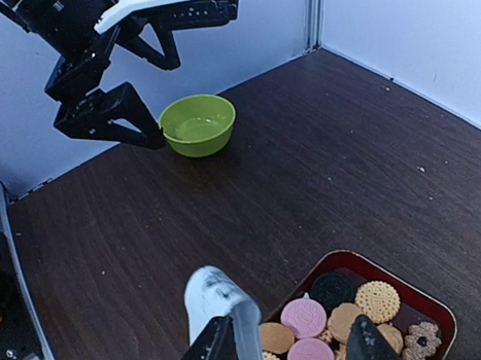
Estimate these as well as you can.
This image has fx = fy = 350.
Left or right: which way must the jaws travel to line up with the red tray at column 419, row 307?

right

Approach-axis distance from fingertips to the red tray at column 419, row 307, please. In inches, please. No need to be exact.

7 in

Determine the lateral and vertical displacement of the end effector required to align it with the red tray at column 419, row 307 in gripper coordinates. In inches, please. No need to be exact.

right by 6 in and down by 8 in

